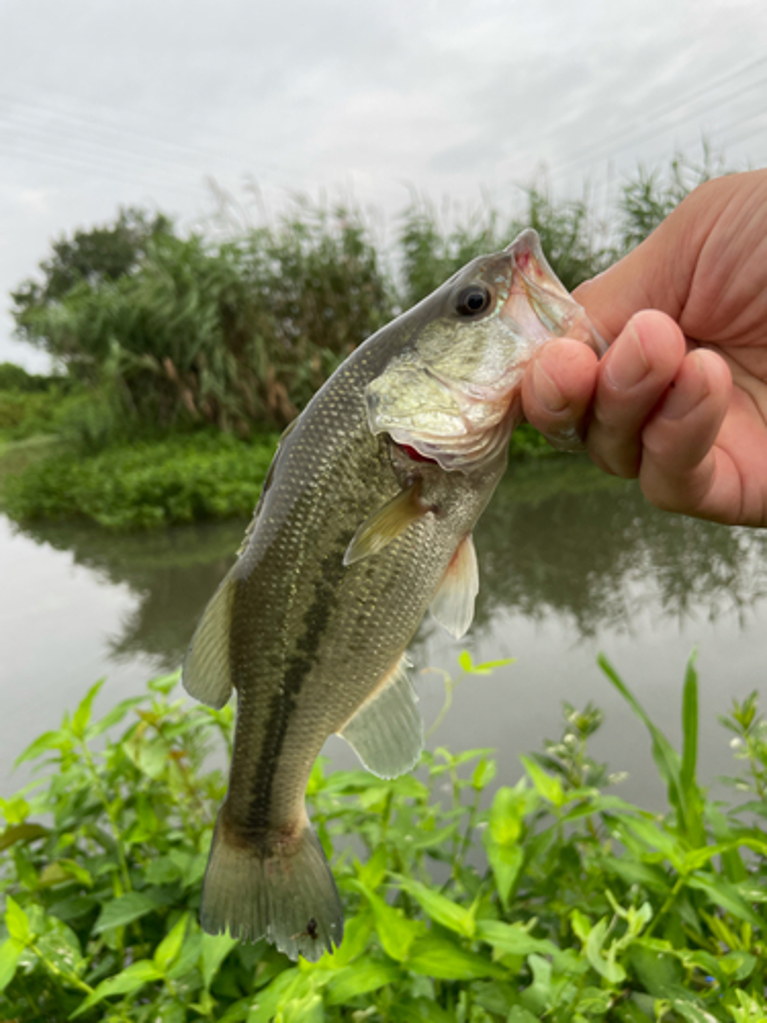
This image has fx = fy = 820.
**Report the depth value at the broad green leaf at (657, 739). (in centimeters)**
That's 71.6 centimeters.

